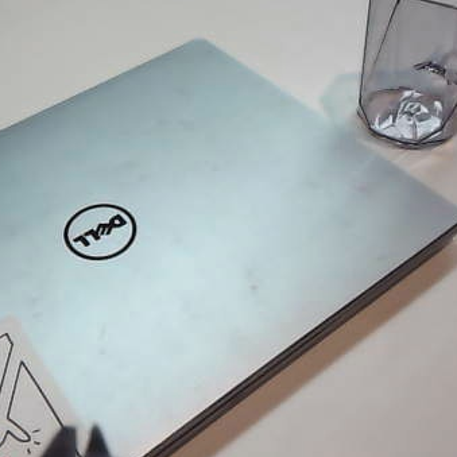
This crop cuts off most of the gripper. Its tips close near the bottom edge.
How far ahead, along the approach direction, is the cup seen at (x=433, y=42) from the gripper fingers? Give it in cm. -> 26.8
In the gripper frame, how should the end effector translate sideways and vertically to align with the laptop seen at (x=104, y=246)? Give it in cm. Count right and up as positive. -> [-1.2, -9.9]
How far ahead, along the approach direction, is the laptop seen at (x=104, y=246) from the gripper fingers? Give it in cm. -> 21.1
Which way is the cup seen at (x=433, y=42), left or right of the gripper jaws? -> right
